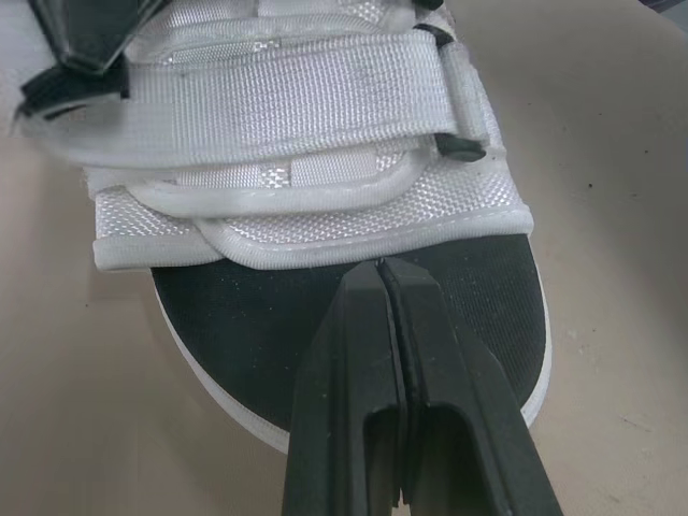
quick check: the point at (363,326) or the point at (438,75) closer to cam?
the point at (363,326)
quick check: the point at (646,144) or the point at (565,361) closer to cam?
the point at (565,361)
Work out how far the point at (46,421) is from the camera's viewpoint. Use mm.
around 99 millimeters
